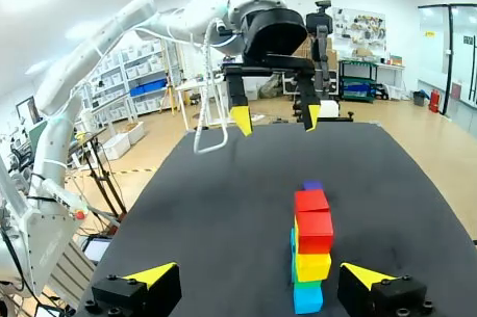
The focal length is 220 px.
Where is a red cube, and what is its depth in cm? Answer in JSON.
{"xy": [315, 231], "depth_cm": 19.0}
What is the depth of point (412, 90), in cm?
374.2
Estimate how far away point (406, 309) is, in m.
0.057
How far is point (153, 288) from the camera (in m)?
0.075
